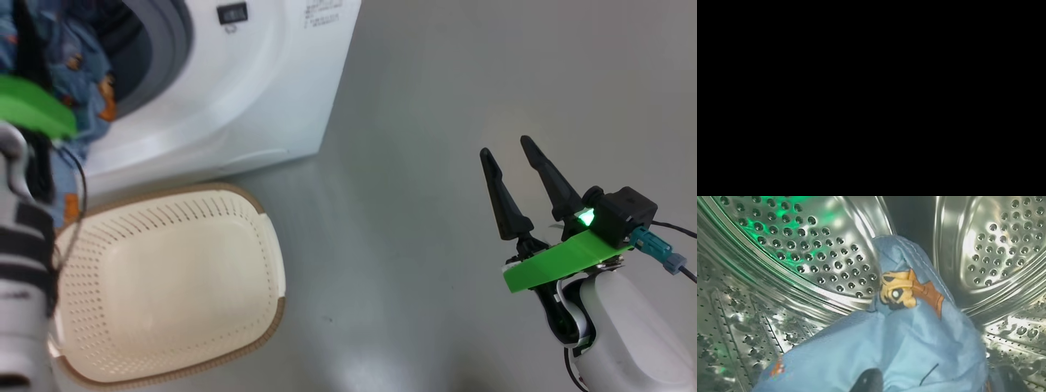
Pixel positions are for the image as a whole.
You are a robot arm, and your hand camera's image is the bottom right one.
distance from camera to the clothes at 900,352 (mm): 148
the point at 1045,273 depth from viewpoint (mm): 359
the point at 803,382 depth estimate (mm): 159
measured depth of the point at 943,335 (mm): 153
